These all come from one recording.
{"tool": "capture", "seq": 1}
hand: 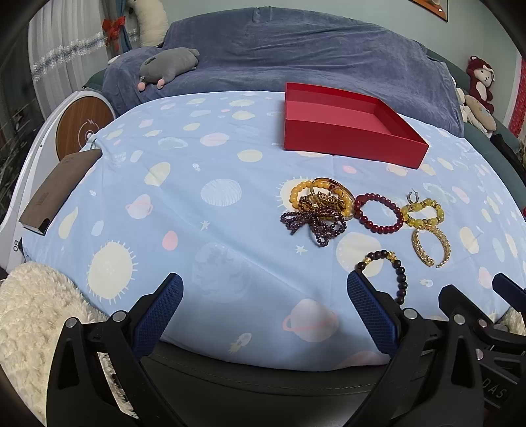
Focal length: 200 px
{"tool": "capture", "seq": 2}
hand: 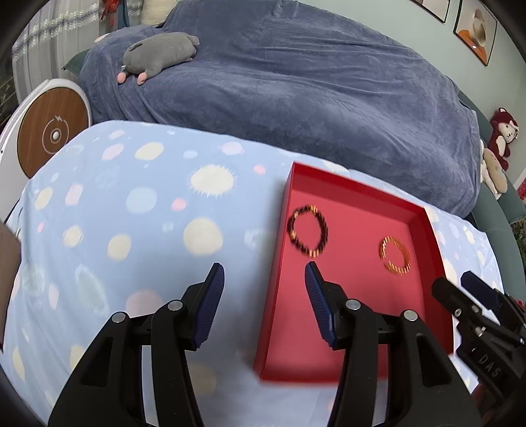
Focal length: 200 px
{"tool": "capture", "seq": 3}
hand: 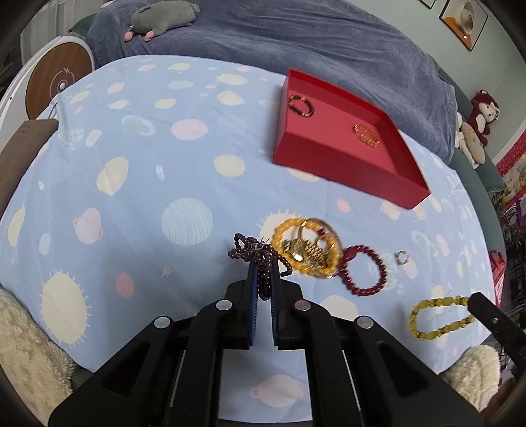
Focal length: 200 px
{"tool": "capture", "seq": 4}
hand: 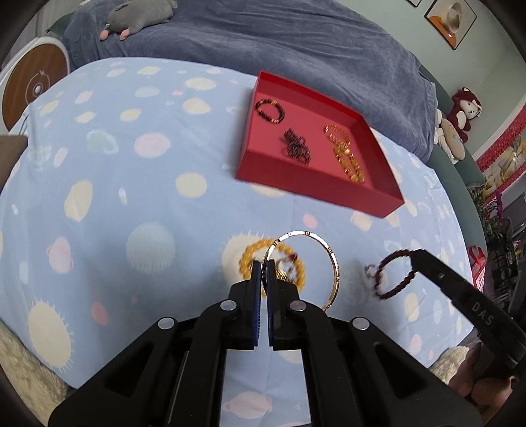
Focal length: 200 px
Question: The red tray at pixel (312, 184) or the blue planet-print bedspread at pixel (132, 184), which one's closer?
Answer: the blue planet-print bedspread

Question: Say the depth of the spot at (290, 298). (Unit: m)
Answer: 0.081 metres

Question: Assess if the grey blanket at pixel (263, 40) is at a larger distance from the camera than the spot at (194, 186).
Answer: yes

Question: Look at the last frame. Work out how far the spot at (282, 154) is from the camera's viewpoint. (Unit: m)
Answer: 0.269 metres

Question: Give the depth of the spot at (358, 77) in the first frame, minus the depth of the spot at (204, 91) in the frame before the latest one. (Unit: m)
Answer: 0.636 metres

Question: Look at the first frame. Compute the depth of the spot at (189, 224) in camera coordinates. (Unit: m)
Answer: 0.191 metres

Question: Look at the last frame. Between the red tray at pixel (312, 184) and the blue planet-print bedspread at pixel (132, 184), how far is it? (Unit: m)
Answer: 0.198 metres

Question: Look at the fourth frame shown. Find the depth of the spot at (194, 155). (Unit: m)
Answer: 0.221 metres

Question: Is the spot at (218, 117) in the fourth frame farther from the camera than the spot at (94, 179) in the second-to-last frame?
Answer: yes

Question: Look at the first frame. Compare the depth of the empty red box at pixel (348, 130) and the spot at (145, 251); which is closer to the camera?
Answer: the spot at (145, 251)

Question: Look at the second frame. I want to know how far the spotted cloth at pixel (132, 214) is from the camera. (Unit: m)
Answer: 0.216 metres

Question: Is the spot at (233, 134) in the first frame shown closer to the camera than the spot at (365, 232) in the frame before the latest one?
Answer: no

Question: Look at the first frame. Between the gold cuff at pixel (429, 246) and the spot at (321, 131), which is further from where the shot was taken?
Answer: the spot at (321, 131)

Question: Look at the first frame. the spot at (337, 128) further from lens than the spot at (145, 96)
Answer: no

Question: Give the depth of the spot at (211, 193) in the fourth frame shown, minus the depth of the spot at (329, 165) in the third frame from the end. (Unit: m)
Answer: -0.145 metres

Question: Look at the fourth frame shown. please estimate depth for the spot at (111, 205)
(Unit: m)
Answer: 0.157 metres

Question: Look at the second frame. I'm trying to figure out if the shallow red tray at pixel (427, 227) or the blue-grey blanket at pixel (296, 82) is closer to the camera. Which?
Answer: the shallow red tray

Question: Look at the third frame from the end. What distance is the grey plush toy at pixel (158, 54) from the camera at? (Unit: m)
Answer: 0.604 metres

